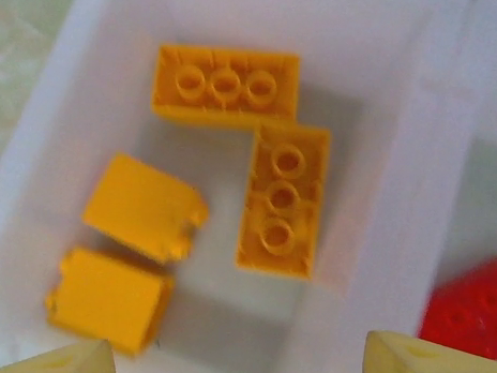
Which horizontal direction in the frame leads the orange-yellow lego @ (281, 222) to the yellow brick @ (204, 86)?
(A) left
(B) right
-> A
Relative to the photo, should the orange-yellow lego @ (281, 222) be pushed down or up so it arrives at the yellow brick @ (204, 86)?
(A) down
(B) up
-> B
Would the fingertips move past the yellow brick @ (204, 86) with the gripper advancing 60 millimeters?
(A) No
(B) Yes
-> A
